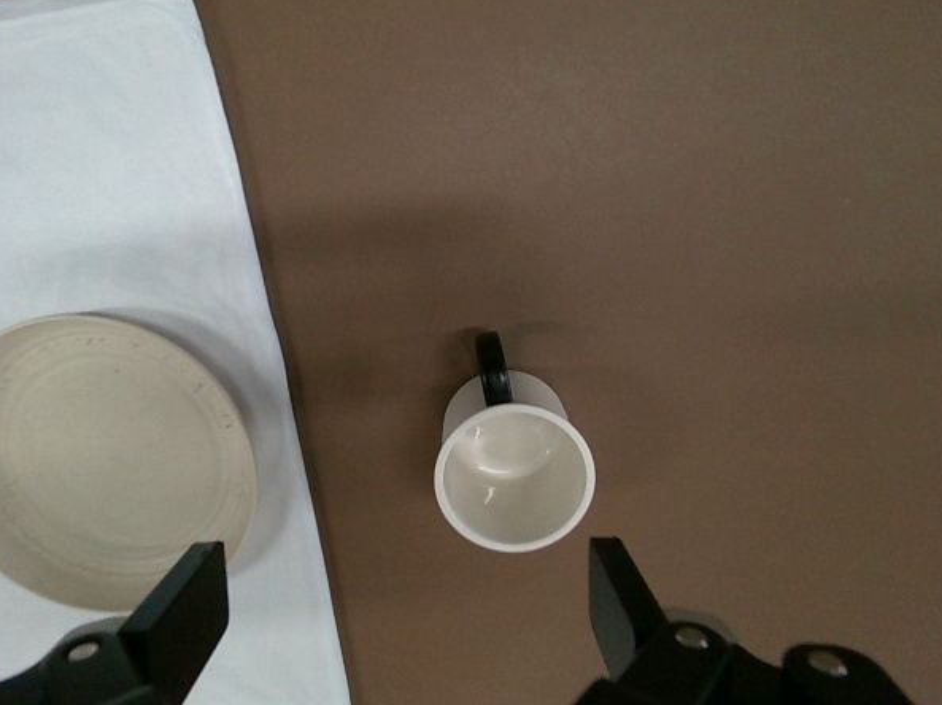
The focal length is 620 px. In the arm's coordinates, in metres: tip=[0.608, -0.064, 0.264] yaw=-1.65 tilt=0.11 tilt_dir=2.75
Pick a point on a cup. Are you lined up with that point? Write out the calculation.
Cup: at (513, 470)
Going straight down, the gripper lands at: (442, 326)
Error right in the image ≈ 0.050 m
Error up in the image ≈ -0.107 m
Image right, in the arm's axes = (cos(yaw), sin(yaw)) = (cos(-1.65), sin(-1.65)) = (-0.079, -0.997)
Image up, in the arm's axes = (-sin(yaw), cos(yaw)) = (0.997, -0.079)
Move = error right · image right + error up · image up = 0.050 · (-0.079, -0.997) + (-0.107) · (0.997, -0.079) = (-0.111, -0.041) m
Target = tip + move = (0.608, -0.064) + (-0.111, -0.041) = (0.497, -0.105) m
Length of the move = √((-0.111)² + (-0.041)²) = 0.118 m
Lined up (within 0.02 m)? 0.118 ≥ 0.02, so no
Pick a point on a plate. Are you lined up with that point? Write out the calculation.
Plate: at (92, 450)
Going straight down, the gripper lands at: (442, 326)
Error right in the image ≈ -0.253 m
Error up in the image ≈ -0.086 m
Image right, in the arm's axes = (cos(yaw), sin(yaw)) = (cos(-1.65), sin(-1.65)) = (-0.079, -0.997)
Image up, in the arm's axes = (-sin(yaw), cos(yaw)) = (0.997, -0.079)
Move = error right · image right + error up · image up = -0.253 · (-0.079, -0.997) + (-0.086) · (0.997, -0.079) = (-0.066, 0.259) m
Target = tip + move = (0.608, -0.064) + (-0.066, 0.259) = (0.542, 0.195) m
Length of the move = √((-0.066)² + 0.259²) = 0.267 m
Lined up (within 0.02 m)? 0.267 ≥ 0.02, so no
